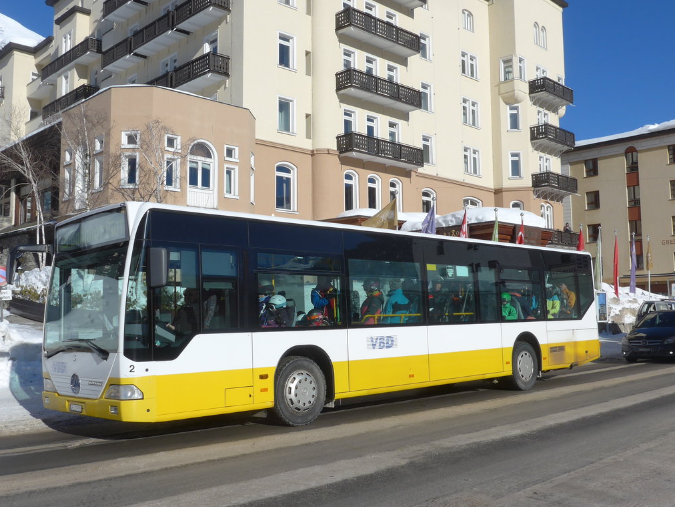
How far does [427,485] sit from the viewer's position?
6.27 meters

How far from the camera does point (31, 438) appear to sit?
9.10m

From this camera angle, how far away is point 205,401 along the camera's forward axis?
846cm

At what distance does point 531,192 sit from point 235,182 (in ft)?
75.0

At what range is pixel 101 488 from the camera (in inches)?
246

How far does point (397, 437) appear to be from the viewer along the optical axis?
868cm

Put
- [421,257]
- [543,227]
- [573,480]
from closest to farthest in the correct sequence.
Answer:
[573,480], [421,257], [543,227]

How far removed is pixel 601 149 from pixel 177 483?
215 ft

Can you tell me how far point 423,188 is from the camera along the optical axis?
3810cm

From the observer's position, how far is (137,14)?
1454 inches

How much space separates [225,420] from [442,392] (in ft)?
17.3

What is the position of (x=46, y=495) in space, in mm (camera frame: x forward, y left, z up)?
(6038, 2633, -2184)

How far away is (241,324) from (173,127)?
18.6 m

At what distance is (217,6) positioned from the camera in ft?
99.1

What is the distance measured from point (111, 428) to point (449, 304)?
6176mm

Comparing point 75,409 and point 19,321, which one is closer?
point 75,409

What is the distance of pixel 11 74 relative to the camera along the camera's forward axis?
4918 cm

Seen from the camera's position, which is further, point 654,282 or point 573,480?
point 654,282

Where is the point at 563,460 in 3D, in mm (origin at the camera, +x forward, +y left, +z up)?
(7314, -2425, -2216)

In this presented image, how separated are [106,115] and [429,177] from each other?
19051 millimetres

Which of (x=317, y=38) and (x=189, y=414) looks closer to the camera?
(x=189, y=414)

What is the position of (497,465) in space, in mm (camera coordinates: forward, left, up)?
(7093, -1663, -2204)

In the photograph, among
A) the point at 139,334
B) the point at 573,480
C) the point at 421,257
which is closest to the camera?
the point at 573,480
